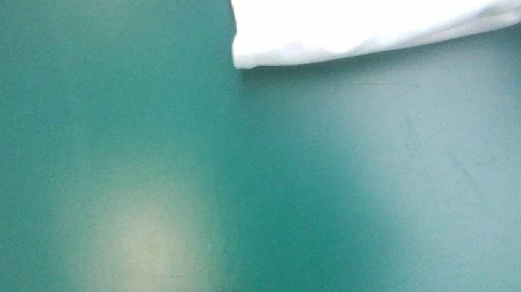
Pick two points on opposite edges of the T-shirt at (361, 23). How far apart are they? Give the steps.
Actual size ≈ 13.3 cm
Opposite edges: (236, 23), (516, 23)
Size in pixels = 516 - 236 = 280 px
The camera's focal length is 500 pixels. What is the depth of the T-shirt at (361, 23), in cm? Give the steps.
Depth = focal length × actual size / size in pixels = 500 × 13.3 / 280 = 23.8 cm
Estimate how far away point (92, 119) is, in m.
0.29
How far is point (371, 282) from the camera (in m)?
0.26
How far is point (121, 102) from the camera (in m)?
0.29
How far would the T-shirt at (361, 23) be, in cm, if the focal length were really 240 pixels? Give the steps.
Depth = focal length × actual size / size in pixels = 240 × 13.3 / 280 = 11.4 cm
